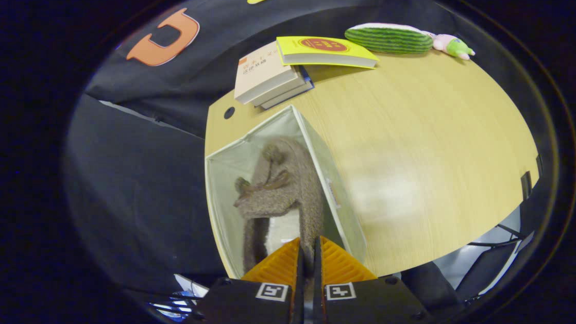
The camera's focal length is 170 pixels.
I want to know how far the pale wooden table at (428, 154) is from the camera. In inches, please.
10.0 inches
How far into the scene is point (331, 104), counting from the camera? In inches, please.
15.9 inches
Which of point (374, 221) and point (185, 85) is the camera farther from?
point (185, 85)
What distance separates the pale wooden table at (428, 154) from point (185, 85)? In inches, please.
36.7 inches
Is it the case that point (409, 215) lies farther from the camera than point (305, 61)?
no
